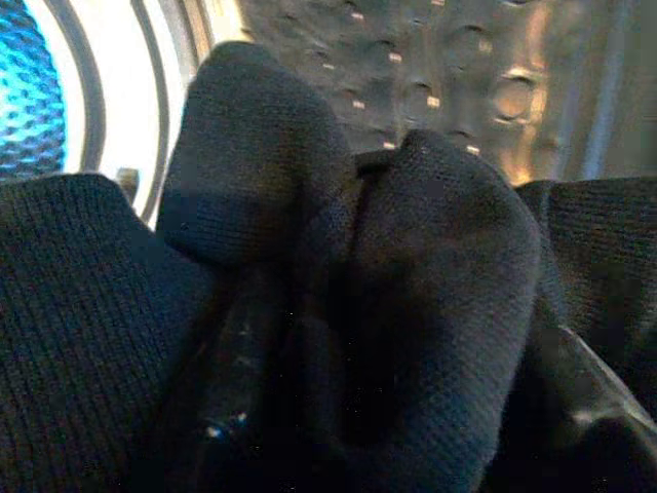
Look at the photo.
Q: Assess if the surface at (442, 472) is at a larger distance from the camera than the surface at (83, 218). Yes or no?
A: no
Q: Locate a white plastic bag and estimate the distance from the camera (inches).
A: I can't tell, because I don't see any white plastic bag.
